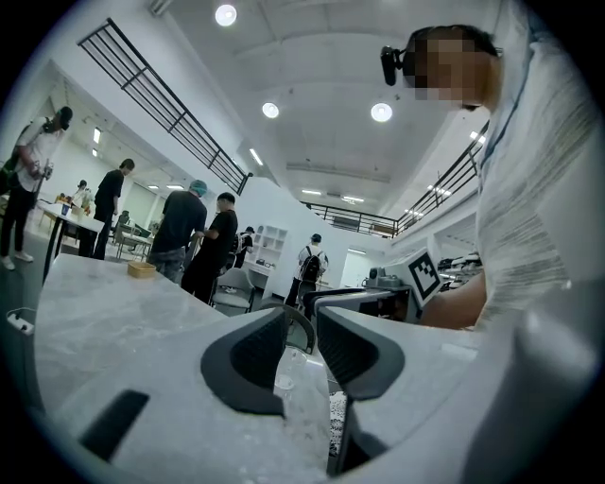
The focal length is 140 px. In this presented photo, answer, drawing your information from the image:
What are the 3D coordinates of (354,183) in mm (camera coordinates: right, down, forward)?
(2058, -2213, 5346)

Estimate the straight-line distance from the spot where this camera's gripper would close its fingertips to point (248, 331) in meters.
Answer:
0.057

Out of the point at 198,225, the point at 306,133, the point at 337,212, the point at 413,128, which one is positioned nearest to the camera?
the point at 198,225

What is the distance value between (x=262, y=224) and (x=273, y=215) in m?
0.435

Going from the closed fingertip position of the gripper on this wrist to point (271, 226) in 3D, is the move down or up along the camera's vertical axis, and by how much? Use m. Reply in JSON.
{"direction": "up", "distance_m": 0.412}

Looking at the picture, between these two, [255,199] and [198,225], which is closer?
[198,225]

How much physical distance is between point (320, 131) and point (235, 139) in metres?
2.794

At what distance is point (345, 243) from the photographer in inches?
148.81

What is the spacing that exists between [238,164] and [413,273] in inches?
221.95

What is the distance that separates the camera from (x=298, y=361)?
1.170 ft

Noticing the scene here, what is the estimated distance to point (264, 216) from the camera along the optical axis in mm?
4151

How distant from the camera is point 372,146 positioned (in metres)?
3.686

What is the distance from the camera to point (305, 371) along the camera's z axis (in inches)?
14.56

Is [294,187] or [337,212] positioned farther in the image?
[294,187]

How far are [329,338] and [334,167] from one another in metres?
5.765

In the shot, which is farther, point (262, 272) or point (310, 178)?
point (310, 178)

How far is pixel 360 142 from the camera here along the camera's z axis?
370.5cm

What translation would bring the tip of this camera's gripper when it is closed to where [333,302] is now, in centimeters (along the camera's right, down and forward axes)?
(2.7, 2.0, 4.2)

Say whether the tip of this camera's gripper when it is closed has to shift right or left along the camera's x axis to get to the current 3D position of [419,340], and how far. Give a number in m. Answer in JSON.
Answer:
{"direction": "right", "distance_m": 0.048}

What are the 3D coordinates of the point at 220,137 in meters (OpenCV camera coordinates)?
(-2.407, -2.984, 3.337)

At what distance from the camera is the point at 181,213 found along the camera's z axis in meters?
1.082

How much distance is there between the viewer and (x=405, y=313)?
5.62 inches

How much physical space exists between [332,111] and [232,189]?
3.834 metres

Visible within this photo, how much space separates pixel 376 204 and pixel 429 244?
363.1cm

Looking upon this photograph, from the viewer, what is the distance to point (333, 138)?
3.908 m

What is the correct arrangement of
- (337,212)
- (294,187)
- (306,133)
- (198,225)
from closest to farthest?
(198,225) < (306,133) < (337,212) < (294,187)

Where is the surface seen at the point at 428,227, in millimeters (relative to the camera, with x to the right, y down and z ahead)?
(2846, -260, 2611)
